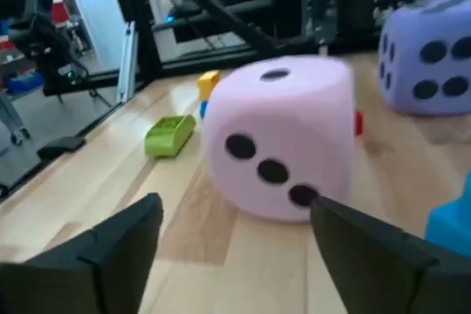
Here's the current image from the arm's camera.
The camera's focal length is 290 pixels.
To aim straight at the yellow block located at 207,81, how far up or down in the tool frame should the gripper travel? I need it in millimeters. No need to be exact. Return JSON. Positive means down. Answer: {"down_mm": -19}
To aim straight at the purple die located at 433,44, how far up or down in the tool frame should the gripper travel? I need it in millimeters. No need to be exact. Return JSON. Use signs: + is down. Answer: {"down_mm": -61}
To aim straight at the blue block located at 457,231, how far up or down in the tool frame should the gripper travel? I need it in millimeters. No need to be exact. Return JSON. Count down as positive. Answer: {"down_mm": 7}
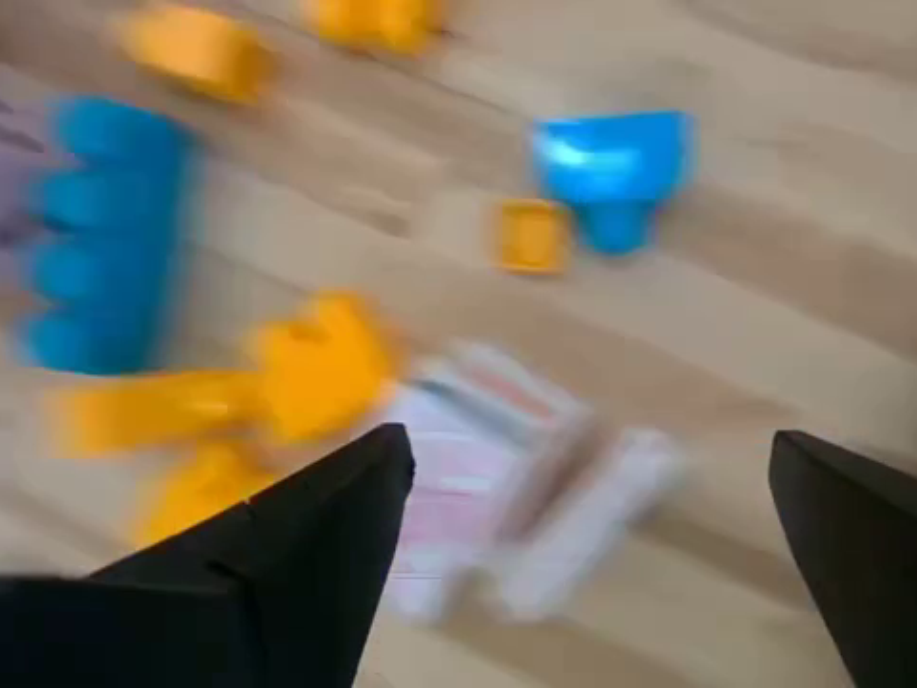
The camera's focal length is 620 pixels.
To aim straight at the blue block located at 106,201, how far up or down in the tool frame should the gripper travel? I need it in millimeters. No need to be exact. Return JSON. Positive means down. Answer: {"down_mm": -19}
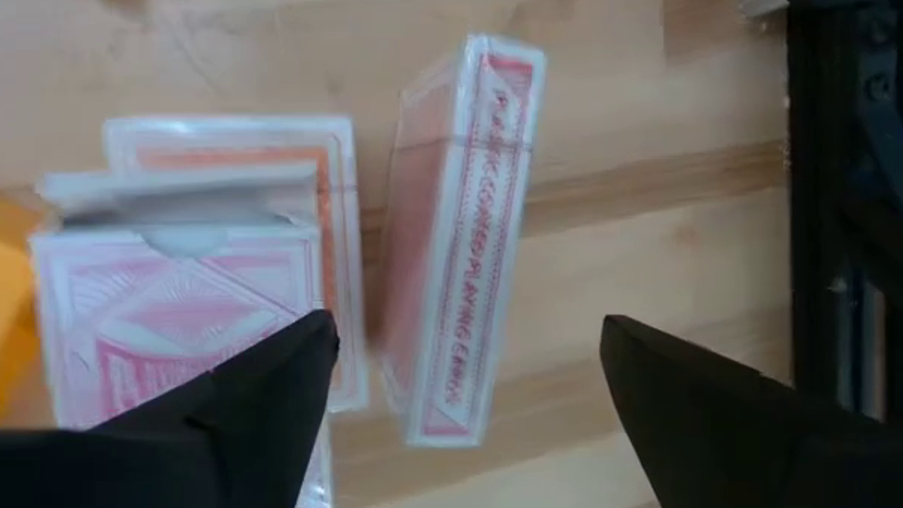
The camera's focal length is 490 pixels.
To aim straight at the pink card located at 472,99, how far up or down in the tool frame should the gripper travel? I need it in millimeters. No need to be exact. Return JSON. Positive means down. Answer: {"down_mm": -49}
